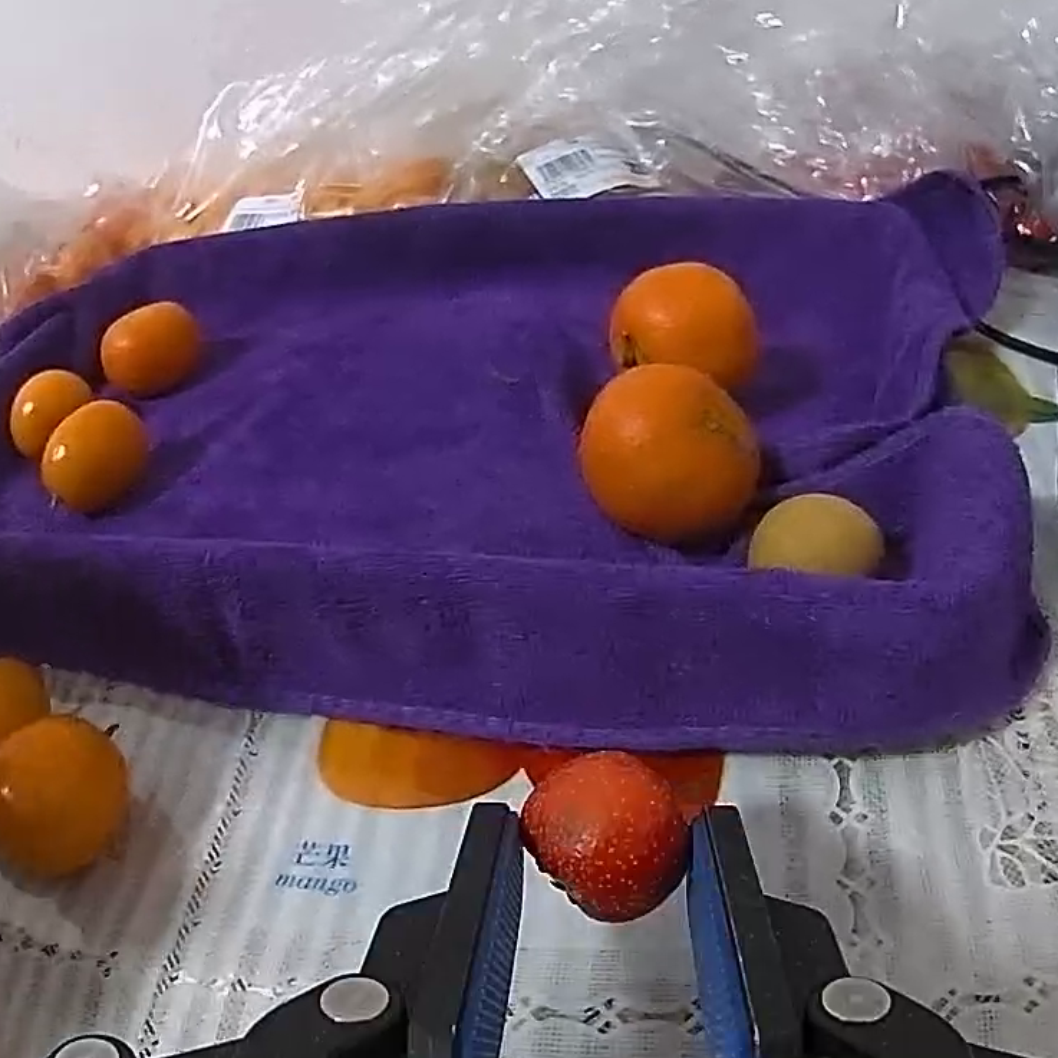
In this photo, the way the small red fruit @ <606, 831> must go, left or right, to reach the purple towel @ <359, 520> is left.
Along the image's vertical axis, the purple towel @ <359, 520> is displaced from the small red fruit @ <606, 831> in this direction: up.
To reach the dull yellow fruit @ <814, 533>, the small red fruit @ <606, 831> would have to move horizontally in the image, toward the right.
